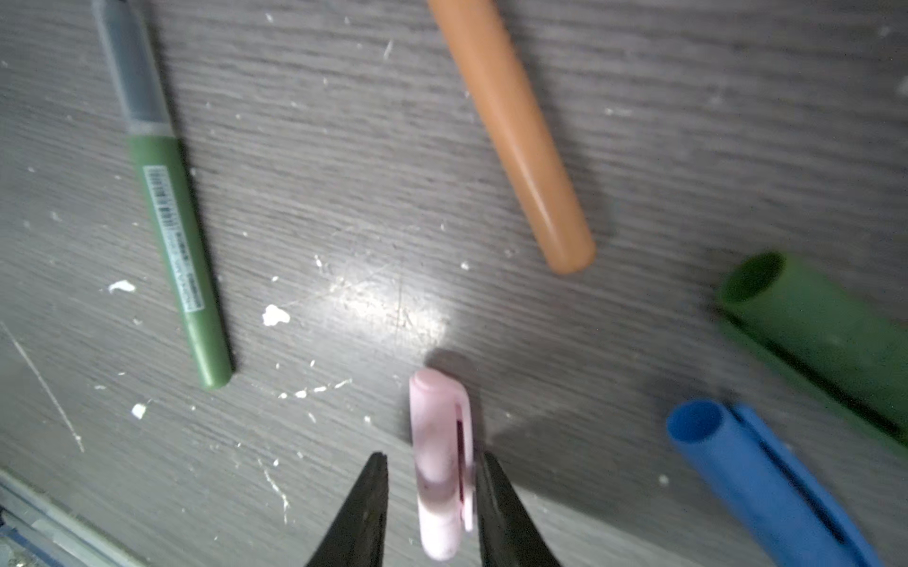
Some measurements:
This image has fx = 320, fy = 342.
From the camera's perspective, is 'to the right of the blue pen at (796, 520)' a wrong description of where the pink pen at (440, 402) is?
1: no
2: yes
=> 2
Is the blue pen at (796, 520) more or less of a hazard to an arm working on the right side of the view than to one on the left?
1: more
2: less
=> 1
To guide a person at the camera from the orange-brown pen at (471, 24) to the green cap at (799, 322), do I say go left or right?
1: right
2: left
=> 1
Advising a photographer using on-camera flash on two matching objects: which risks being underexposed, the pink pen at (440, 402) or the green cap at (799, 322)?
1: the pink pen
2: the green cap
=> 1
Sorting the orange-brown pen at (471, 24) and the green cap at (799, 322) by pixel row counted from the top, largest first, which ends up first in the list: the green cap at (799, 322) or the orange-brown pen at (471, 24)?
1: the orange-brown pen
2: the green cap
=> 2
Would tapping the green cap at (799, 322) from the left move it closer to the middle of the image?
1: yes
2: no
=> 2
